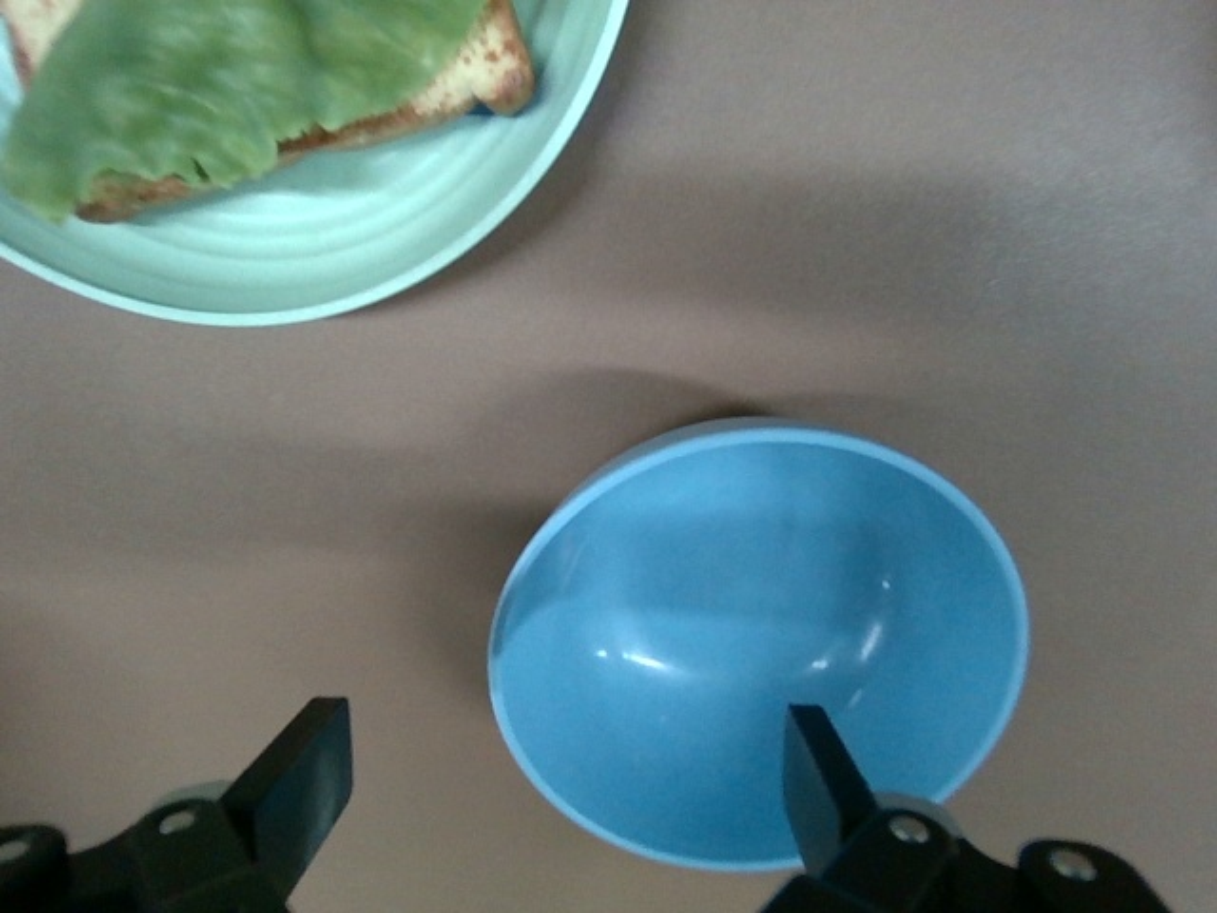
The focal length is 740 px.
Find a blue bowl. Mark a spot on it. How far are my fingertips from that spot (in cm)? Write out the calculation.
Where the fingertips would meet: pixel (568, 743), depth ≈ 16.4 cm
Blue bowl: pixel (746, 569), depth ≈ 23.1 cm
Ahead = object depth − fingertip depth = 23.1 − 16.4 = 6.7 cm
Right of the fingertips ≈ 5.2 cm
Down from the fingertips ≈ -2.9 cm
Straight-line distance = √(ahead² + right² + down²) = √(6.7² + 5.2² + (-2.9)²) = 9.0 cm
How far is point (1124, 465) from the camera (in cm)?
22.2
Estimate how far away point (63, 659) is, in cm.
25.4
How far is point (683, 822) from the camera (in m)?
0.219
